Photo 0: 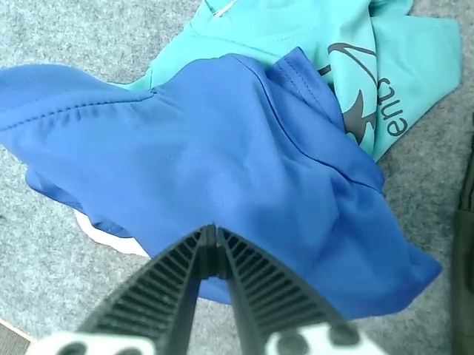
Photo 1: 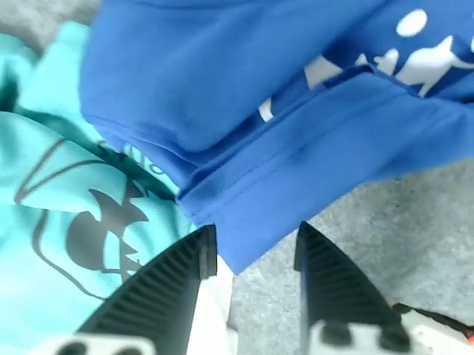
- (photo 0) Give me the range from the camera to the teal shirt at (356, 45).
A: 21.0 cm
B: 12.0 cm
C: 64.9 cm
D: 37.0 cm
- A: 21.0 cm
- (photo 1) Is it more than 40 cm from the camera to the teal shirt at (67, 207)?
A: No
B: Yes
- A: No
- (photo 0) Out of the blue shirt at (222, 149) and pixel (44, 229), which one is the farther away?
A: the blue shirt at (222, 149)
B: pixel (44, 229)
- B: pixel (44, 229)
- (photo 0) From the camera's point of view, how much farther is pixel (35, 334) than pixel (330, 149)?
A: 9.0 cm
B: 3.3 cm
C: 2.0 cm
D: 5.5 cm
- A: 9.0 cm
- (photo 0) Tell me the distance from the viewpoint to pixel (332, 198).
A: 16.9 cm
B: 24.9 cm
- A: 16.9 cm
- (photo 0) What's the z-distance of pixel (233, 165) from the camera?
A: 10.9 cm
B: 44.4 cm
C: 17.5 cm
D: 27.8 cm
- C: 17.5 cm
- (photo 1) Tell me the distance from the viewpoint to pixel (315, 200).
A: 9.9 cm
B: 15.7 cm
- B: 15.7 cm
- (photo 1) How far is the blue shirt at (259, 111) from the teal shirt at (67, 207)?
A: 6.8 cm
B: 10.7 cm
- B: 10.7 cm
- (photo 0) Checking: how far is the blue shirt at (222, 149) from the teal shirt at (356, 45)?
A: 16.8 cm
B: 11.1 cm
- B: 11.1 cm
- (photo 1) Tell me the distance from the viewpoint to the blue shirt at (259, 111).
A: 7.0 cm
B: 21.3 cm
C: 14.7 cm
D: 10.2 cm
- C: 14.7 cm
